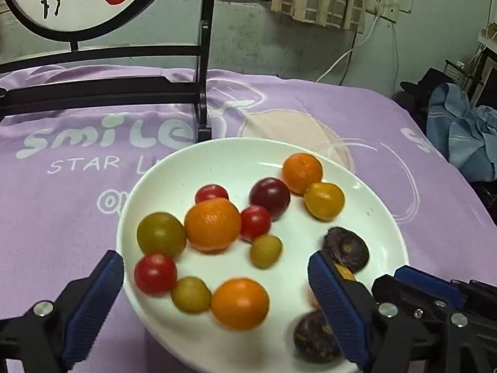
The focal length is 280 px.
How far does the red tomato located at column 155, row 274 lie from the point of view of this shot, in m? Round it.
0.17 m.
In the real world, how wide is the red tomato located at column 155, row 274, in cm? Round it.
3 cm.
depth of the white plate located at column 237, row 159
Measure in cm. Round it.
30 cm.
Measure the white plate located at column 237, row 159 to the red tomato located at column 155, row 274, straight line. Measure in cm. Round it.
17 cm.
